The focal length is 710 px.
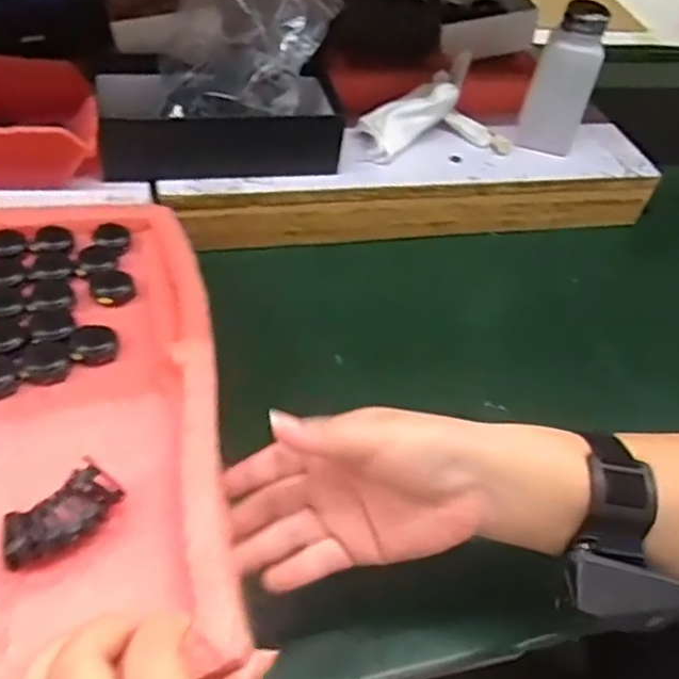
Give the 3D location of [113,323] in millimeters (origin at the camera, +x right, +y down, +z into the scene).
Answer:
(-152, -11, 480)

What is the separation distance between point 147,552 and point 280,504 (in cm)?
7.6

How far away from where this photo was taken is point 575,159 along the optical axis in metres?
0.717

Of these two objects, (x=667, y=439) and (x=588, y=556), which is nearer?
(x=588, y=556)

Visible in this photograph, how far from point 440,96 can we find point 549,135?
0.136 metres

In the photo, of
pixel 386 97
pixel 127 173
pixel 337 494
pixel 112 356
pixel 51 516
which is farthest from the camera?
pixel 386 97

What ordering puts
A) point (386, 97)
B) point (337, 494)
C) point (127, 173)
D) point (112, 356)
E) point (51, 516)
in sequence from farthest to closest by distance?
1. point (386, 97)
2. point (127, 173)
3. point (112, 356)
4. point (337, 494)
5. point (51, 516)

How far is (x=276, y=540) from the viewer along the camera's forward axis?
1.209ft

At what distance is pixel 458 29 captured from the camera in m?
0.745

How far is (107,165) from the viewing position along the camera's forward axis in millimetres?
581

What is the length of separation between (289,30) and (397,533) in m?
0.393

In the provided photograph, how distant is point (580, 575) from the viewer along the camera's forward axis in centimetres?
34.7

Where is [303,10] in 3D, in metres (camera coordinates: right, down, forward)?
(-0.029, -0.260, 0.564)

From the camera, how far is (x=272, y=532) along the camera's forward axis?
14.58 inches

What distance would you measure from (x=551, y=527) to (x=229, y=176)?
0.394m

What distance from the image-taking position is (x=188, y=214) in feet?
1.997

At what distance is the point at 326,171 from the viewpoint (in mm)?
634

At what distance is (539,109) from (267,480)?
1.657 ft

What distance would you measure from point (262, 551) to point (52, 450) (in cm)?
13.1

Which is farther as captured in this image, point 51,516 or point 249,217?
point 249,217

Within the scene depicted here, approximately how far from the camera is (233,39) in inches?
23.27

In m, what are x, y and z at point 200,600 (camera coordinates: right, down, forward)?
(-0.059, 0.112, 0.305)

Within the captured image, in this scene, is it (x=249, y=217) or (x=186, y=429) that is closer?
(x=186, y=429)
